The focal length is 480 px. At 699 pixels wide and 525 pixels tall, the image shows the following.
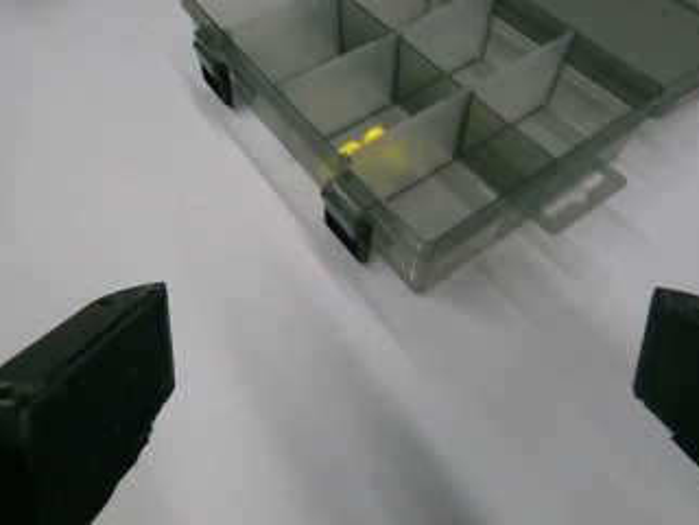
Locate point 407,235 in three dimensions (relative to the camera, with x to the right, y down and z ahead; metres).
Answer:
(0.020, -0.009, 0.162)

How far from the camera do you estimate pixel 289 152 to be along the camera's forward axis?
9.09 inches

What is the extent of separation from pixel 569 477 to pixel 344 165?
0.441 feet

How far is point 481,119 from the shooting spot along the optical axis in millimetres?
197

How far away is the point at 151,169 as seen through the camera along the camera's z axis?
0.237m

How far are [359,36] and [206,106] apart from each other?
0.090 meters

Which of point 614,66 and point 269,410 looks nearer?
point 269,410

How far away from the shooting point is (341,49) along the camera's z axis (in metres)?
0.264

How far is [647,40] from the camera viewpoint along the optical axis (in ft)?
0.877

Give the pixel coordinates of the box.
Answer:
(418, 232)

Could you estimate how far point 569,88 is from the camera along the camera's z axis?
0.233m

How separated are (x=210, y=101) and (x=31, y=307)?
135mm

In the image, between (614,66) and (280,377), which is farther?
(614,66)

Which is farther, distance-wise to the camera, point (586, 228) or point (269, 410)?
point (586, 228)

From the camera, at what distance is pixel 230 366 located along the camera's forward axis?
18.4cm

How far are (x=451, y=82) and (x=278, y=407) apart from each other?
150mm

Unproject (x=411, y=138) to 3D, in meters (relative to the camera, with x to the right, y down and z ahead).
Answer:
(0.026, -0.051, 0.194)

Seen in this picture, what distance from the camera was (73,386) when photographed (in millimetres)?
62
